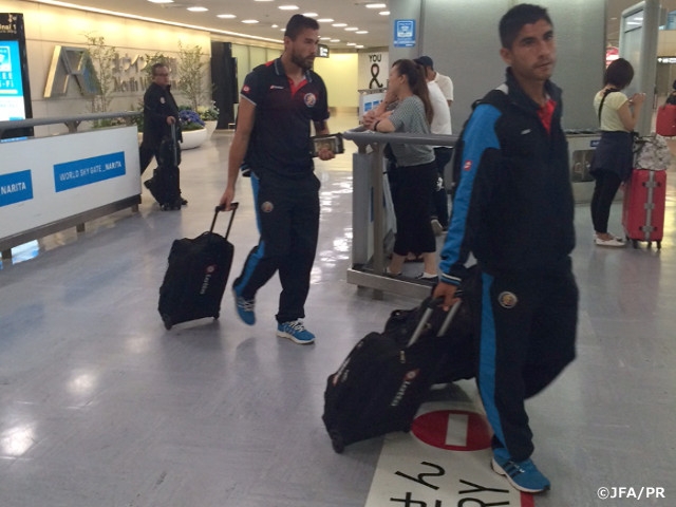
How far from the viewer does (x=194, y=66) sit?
19703mm

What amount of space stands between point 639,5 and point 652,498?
270 inches

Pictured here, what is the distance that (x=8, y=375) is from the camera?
3330 millimetres

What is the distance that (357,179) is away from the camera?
4.50 metres

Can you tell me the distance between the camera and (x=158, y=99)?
761cm

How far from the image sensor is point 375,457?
8.41 ft

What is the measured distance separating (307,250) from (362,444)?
1.22m

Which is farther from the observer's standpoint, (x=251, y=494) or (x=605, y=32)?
(x=605, y=32)

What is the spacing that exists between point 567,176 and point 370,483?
1.21 meters

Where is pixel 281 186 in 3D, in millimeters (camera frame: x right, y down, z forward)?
(-277, -329, 3447)

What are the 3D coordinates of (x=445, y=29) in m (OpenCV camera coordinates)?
(1.33, -2.78, 8.70)

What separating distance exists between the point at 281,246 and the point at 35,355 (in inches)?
54.4

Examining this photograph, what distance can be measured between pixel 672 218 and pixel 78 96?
12243 mm

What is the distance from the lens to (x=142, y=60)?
58.0ft

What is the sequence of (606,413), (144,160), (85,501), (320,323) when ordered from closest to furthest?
(85,501) < (606,413) < (320,323) < (144,160)

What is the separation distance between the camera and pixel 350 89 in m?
35.4

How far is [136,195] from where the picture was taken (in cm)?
751

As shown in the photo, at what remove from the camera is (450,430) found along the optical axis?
9.06ft

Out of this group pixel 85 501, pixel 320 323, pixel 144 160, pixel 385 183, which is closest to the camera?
pixel 85 501

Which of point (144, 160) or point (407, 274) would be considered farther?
point (144, 160)

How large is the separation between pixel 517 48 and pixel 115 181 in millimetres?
5698

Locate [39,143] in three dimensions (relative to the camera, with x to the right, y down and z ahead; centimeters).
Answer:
(-249, -92, 587)

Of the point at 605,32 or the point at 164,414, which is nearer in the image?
the point at 164,414
